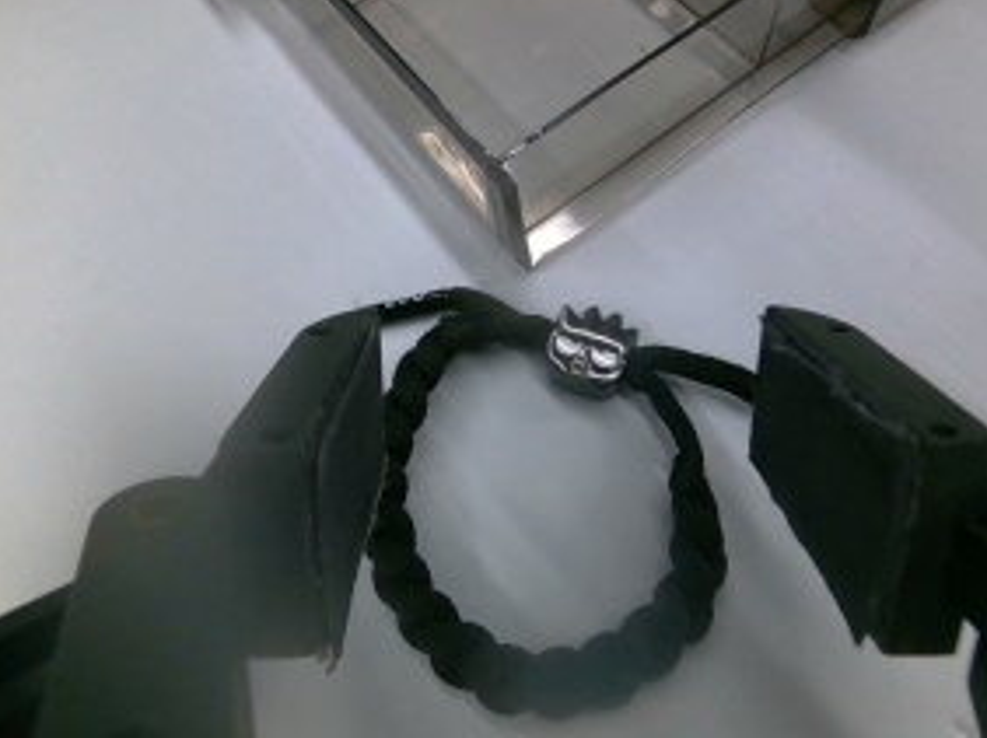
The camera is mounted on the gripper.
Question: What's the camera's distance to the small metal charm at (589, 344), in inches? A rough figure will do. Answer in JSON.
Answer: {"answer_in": 5}

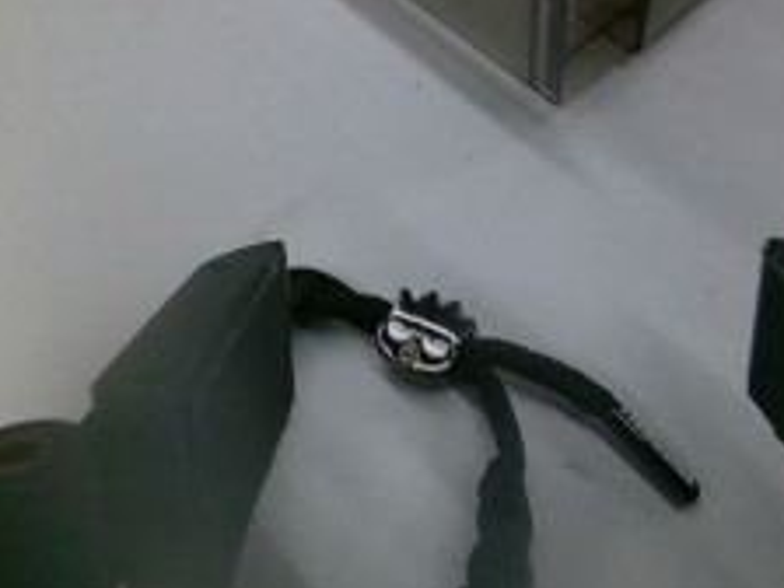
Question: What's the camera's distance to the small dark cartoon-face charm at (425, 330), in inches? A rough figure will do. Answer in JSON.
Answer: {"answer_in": 5}

